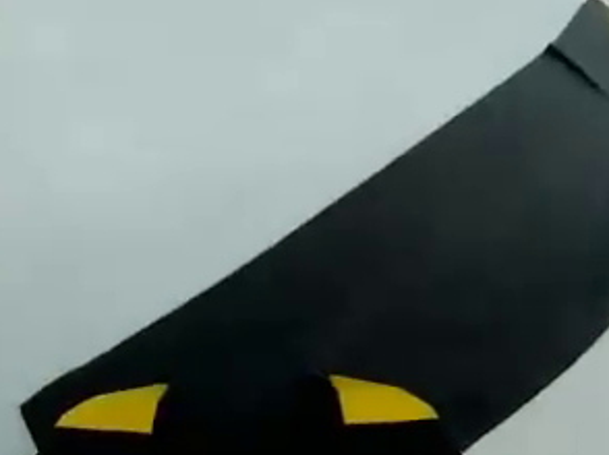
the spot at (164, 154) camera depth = 17.2 cm
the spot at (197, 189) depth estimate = 16.6 cm
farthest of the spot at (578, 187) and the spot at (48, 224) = The spot at (578, 187)
